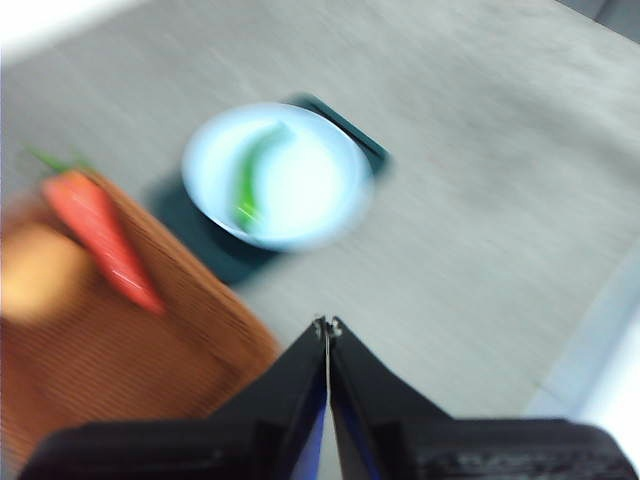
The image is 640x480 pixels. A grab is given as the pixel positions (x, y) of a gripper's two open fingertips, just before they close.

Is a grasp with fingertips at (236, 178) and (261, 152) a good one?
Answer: No

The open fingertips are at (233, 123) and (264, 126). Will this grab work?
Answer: No

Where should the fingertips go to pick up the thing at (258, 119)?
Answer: [[229, 176], [263, 176]]

